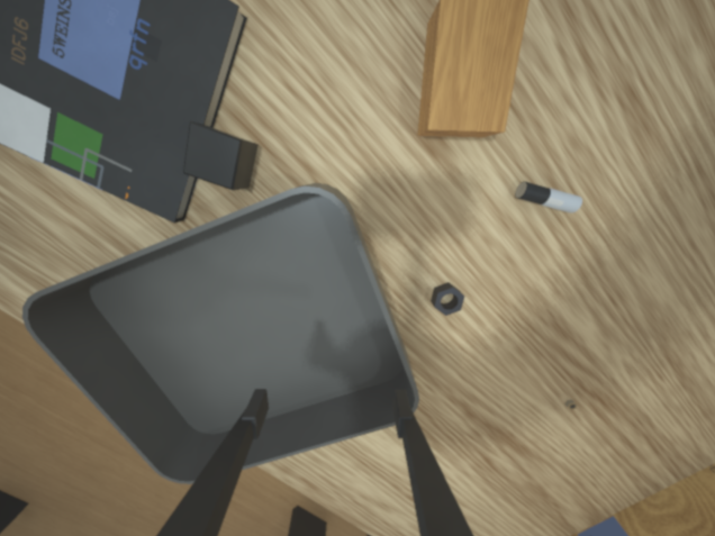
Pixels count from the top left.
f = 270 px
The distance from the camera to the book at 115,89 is 8 inches.
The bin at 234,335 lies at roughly 11 inches from the camera.
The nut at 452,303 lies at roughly 10 inches from the camera.
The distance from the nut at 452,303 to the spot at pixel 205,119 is 10 inches.
